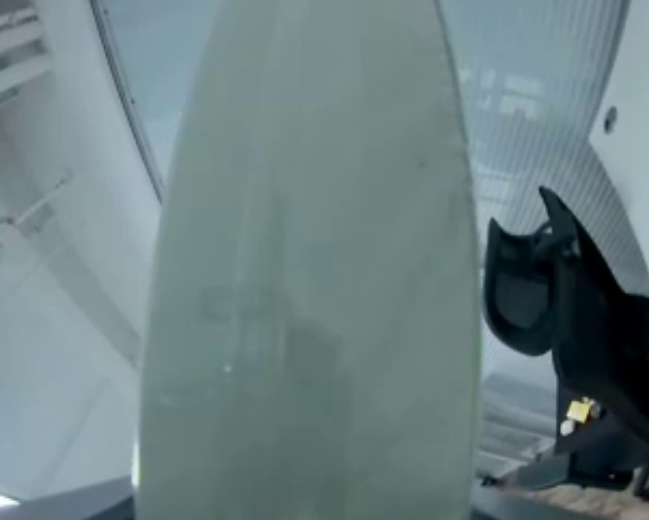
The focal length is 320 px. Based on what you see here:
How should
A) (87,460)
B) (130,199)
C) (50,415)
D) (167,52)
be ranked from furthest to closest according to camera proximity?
(87,460) > (50,415) > (130,199) > (167,52)

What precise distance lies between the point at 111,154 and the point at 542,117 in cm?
171.8

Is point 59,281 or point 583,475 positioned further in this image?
point 59,281

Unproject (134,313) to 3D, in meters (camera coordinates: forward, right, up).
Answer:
(2.484, -1.623, -0.428)

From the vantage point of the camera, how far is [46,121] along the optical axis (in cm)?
134.4

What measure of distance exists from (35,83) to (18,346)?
163.2 centimetres

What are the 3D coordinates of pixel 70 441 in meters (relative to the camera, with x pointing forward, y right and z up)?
(1.947, -2.095, -1.431)

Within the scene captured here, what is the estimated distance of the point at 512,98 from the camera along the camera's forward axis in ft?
2.575

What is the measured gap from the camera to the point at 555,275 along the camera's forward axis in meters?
0.541

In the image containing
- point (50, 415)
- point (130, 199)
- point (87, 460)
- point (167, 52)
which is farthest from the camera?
point (87, 460)

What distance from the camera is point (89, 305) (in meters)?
2.164

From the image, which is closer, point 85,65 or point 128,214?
point 85,65

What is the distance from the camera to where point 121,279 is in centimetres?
215.8

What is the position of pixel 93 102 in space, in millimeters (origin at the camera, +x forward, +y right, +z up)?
(1203, -999, 734)

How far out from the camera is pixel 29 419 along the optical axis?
161.3 cm

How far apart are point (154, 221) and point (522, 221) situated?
5.472 feet

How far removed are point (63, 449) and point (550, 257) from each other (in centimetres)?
322.8

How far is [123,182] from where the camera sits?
4.865 feet

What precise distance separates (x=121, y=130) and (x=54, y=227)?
124.5cm

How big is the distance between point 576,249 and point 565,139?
457 millimetres

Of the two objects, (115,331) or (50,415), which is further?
(115,331)

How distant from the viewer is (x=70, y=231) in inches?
78.29

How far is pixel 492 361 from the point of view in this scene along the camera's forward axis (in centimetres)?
143.3
